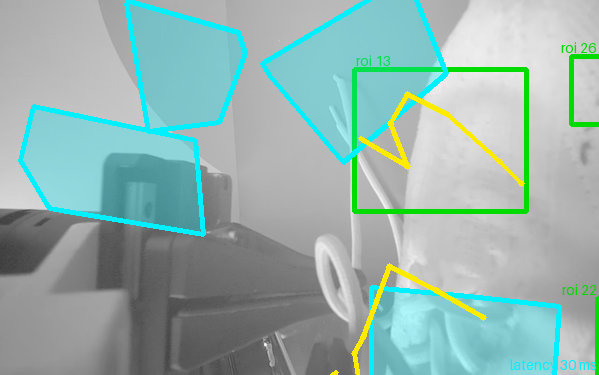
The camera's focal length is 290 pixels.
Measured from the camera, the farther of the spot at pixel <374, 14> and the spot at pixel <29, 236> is the spot at pixel <374, 14>.
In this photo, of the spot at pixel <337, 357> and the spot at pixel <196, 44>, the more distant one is the spot at pixel <196, 44>.
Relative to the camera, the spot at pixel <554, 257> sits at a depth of 7 cm.
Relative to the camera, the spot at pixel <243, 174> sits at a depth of 59 cm.
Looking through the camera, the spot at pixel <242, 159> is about 58 cm away.
